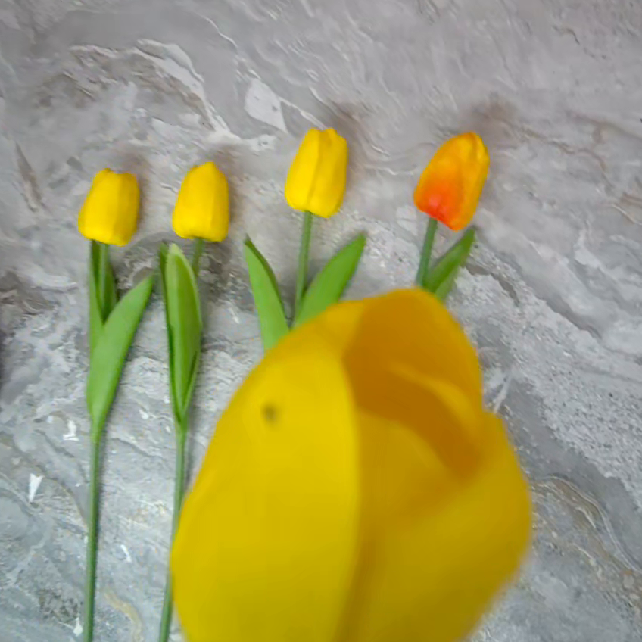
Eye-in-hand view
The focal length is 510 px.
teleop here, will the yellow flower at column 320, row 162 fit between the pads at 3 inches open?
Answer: yes
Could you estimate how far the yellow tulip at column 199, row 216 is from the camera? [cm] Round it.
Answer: 29 centimeters
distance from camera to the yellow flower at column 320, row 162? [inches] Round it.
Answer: 11 inches
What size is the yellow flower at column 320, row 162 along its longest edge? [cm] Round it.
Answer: 4 centimeters
